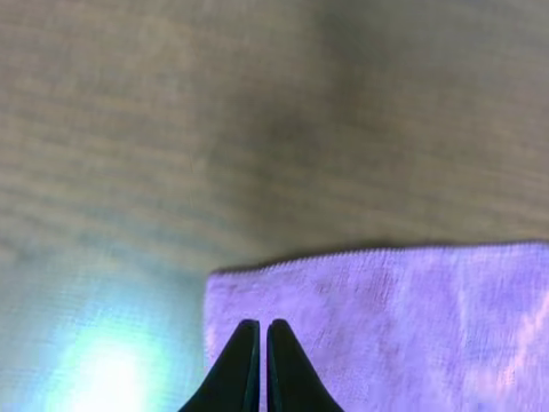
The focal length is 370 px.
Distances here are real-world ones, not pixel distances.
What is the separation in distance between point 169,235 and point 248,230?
43 mm

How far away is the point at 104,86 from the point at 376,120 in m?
0.15

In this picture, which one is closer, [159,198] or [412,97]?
[159,198]

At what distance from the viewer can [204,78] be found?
20.5cm

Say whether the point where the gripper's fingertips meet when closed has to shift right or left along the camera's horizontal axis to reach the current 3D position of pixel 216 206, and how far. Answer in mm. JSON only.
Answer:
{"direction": "left", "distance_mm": 27}

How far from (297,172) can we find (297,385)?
0.514 ft

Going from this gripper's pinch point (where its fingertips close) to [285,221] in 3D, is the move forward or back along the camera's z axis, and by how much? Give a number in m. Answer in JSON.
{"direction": "forward", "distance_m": 0.113}

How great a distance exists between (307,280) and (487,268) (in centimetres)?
11.0

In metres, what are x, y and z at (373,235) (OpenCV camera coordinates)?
(0.056, 0.017, 0.215)

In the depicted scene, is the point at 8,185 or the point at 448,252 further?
the point at 448,252

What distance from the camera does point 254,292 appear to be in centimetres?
20.4

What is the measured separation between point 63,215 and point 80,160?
0.100 ft

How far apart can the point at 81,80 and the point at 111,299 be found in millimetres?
118

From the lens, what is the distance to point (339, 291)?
21.1 centimetres

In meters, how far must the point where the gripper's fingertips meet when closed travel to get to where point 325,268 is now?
0.12

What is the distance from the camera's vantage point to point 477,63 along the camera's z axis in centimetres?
22.8

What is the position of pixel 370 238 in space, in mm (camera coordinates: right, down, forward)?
(54, 19, 214)

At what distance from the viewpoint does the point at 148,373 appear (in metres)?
0.20

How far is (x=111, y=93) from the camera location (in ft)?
0.65

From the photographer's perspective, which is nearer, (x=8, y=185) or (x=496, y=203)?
(x=8, y=185)

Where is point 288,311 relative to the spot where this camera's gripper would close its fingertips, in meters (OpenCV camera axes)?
(0.012, 0.025, 0.111)

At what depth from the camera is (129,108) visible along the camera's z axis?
19.9 centimetres

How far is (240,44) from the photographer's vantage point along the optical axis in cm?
20.8

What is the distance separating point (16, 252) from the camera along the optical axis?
188mm

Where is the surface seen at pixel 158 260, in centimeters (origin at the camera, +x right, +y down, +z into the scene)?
(-6.3, 2.9, 19.8)
